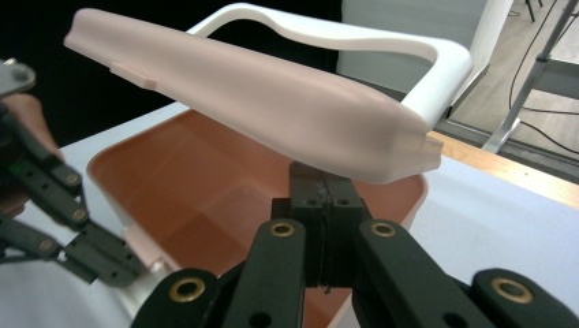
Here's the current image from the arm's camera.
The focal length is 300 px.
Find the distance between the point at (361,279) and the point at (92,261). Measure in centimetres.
15.5 cm
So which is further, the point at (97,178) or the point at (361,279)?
the point at (97,178)
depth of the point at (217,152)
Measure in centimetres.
33.3 cm
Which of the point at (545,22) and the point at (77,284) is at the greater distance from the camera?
the point at (545,22)
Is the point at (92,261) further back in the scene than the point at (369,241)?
yes
